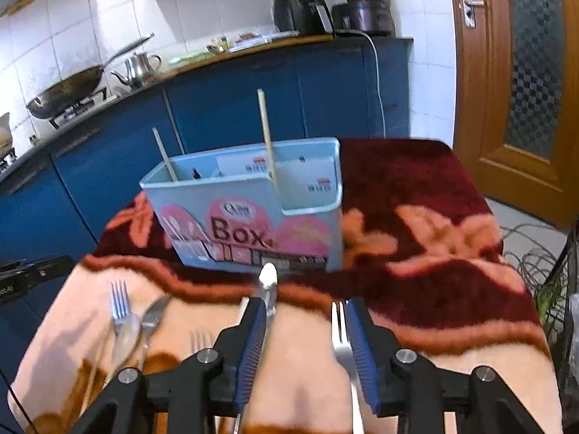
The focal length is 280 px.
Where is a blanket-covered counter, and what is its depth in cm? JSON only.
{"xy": [415, 238], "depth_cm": 27.8}
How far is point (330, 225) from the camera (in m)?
0.229
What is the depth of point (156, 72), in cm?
90.1
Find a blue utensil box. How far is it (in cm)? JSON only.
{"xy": [250, 211], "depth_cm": 22.2}
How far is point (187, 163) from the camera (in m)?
0.275
